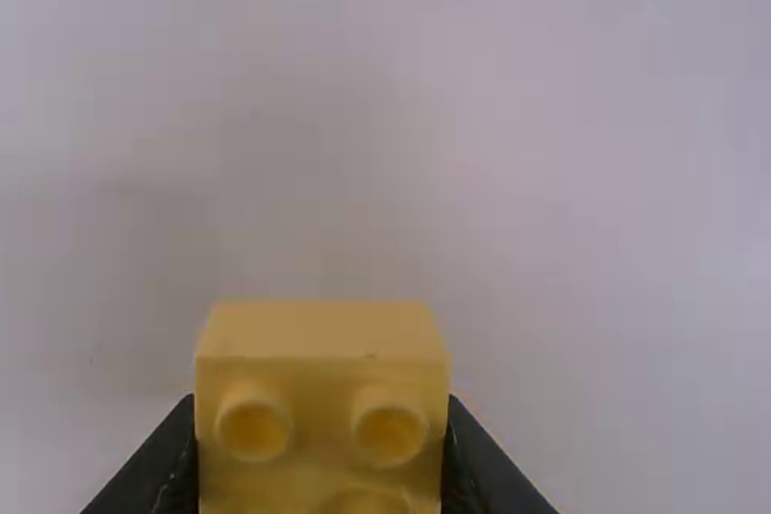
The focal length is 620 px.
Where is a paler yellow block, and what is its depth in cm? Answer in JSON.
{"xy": [321, 398], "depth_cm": 8.0}
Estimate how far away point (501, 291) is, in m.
0.134
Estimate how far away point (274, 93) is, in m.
0.129
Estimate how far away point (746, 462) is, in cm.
13.9
